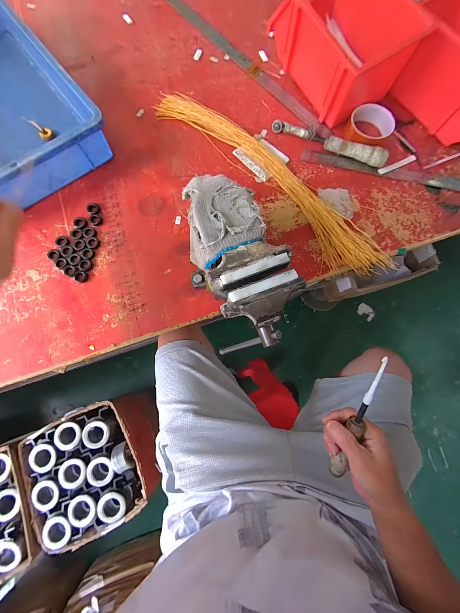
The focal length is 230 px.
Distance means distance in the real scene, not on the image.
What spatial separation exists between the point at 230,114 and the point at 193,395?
583mm

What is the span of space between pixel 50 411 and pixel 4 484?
1.216 ft

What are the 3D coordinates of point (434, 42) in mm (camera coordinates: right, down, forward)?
(364, -469, 401)

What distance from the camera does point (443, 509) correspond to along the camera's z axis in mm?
1056

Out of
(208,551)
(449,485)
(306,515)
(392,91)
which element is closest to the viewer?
(208,551)

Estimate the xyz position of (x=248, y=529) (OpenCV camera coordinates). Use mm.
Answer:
(25, 299, 302)

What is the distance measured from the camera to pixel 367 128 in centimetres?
46.5

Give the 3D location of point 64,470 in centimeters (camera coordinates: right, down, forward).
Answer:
(-50.7, 50.1, 69.0)

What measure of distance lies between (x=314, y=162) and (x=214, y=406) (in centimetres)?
52.7

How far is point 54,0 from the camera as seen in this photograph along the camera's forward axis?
519 mm

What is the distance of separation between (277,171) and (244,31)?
379 mm

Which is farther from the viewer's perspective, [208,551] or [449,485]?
[449,485]

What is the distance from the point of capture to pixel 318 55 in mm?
404

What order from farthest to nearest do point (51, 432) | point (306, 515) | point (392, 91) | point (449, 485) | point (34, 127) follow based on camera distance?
point (449, 485), point (51, 432), point (392, 91), point (34, 127), point (306, 515)

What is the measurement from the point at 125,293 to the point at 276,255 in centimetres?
25.8

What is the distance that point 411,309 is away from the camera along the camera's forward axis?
1176mm

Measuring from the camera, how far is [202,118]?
447mm

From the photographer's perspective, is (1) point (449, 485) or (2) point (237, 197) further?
(1) point (449, 485)

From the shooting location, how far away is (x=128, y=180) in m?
0.42

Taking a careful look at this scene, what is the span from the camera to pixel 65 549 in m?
0.65

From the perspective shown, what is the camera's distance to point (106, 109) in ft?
1.48

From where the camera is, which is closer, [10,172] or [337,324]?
[10,172]

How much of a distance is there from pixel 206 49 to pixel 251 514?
2.915 feet
